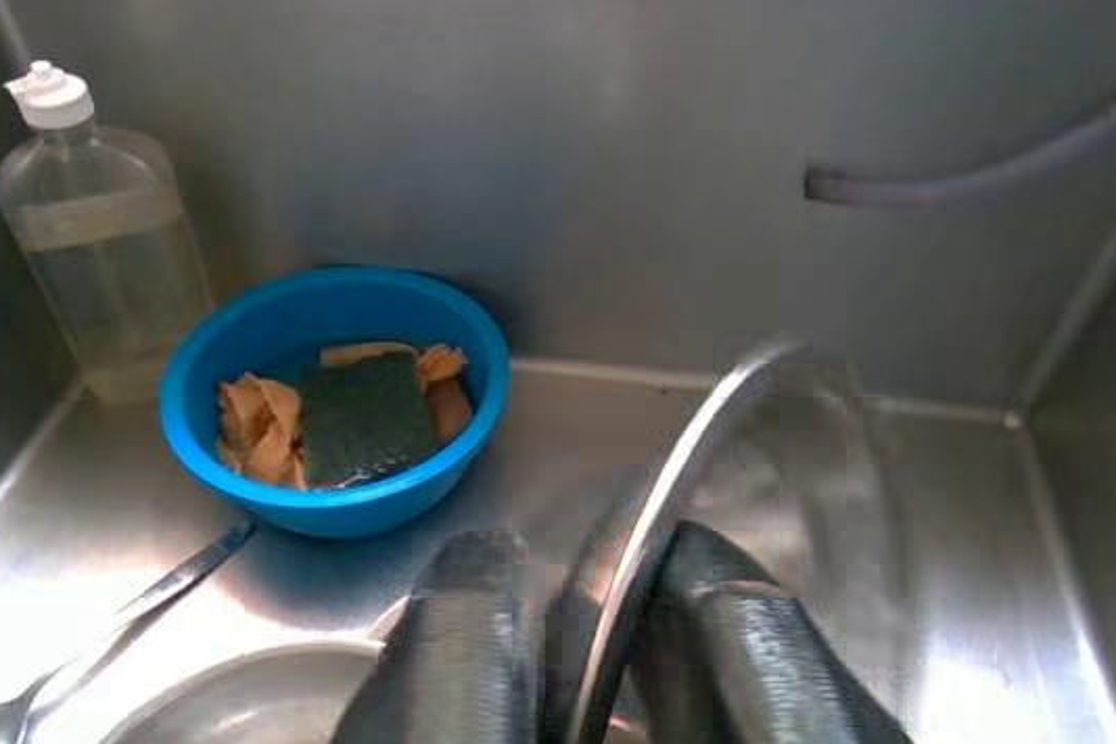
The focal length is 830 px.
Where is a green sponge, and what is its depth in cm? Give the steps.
Location: (366, 414)
Opposite edges: (300, 436), (424, 406)
Apparent size = √((424 − 300)² + (436 − 406)²) = 128 px
Real size ≈ 6.1 cm
Depth = focal length × real size / apparent size = 830 × 6.1 / 128 = 39.6 cm
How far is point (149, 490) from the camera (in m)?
0.398
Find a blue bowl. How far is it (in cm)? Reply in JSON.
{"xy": [272, 331], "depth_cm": 42.7}
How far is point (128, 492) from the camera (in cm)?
39.7
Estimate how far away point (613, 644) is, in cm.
8.0
